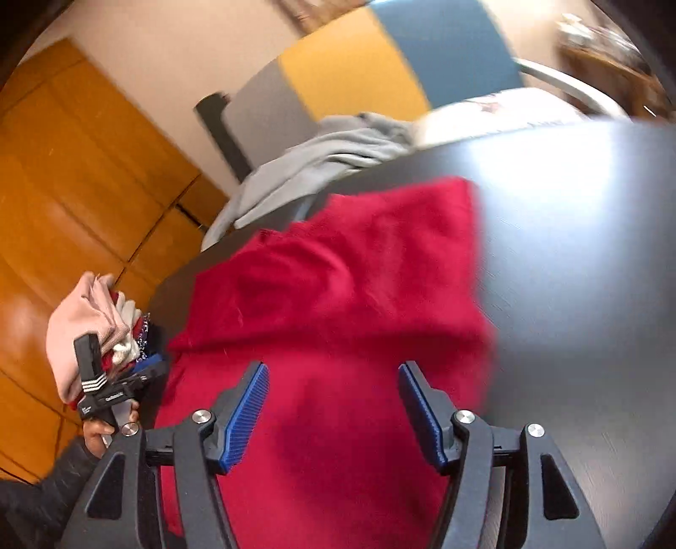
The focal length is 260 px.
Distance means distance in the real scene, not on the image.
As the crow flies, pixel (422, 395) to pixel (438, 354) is 0.08 m.
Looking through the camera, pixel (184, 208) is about 1.24 m away.
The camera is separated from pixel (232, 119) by 0.89 m.
